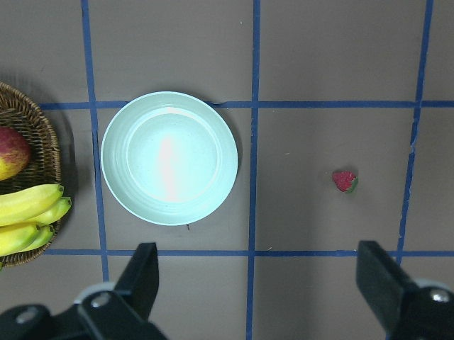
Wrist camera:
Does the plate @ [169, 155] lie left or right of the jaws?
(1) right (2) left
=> (2)
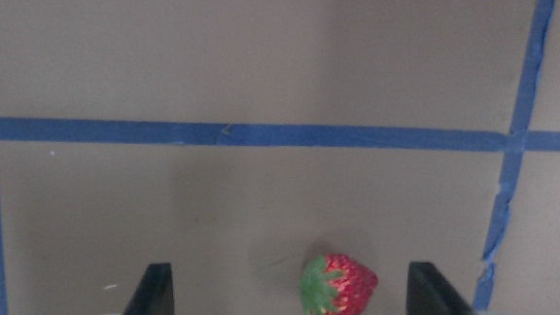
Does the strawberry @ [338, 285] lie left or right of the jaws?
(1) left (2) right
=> (2)
